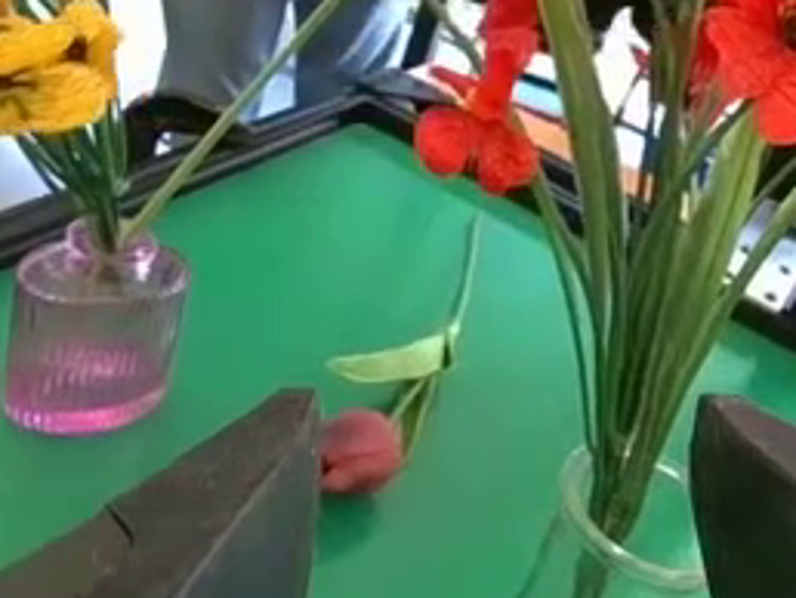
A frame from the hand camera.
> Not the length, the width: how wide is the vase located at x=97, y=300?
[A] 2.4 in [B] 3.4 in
A
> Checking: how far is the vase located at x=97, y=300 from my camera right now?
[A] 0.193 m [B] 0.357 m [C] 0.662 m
B
